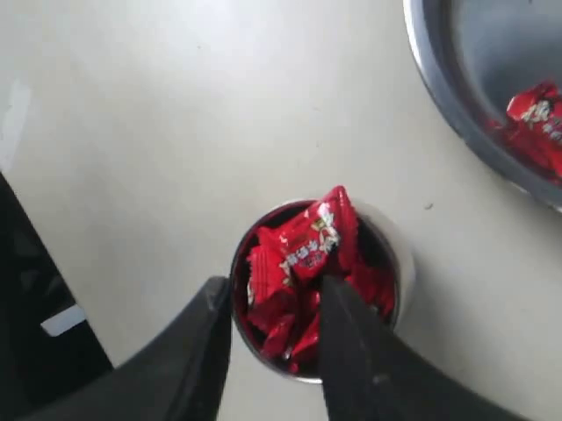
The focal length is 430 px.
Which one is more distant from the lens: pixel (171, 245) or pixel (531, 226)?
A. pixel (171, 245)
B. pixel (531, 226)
A
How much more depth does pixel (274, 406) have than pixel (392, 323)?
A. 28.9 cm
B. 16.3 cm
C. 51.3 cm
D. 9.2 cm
D
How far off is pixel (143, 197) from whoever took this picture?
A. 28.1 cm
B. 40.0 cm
A
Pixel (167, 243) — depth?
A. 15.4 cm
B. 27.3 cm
B
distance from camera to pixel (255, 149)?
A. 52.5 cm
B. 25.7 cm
B
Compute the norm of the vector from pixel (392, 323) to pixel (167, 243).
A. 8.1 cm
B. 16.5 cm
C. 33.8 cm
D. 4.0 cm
B
